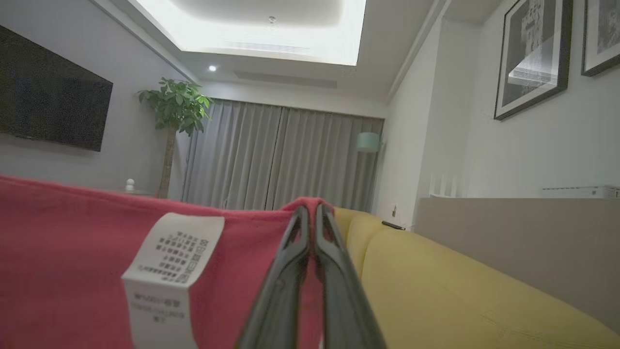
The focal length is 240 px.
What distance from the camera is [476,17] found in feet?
4.934

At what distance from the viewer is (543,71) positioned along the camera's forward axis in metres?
0.933

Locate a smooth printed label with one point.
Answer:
(170, 271)

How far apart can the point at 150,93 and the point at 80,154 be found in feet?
3.480

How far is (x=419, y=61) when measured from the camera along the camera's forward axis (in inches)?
80.04

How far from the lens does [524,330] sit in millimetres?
337

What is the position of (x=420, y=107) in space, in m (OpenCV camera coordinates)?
(0.839, -0.657, 1.815)

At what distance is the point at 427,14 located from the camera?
1.827m

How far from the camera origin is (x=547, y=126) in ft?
3.021

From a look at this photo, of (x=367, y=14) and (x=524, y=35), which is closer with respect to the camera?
(x=524, y=35)

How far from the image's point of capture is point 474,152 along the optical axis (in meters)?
1.435

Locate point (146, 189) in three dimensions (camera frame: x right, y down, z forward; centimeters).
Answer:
(-210.5, -5.6, 302.1)

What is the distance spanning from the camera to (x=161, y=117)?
9.708 feet

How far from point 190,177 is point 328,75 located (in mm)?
2608

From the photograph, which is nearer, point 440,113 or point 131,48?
point 440,113

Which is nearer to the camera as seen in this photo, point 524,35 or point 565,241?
point 565,241

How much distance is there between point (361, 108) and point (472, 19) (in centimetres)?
198.0

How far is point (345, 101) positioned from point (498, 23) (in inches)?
89.41
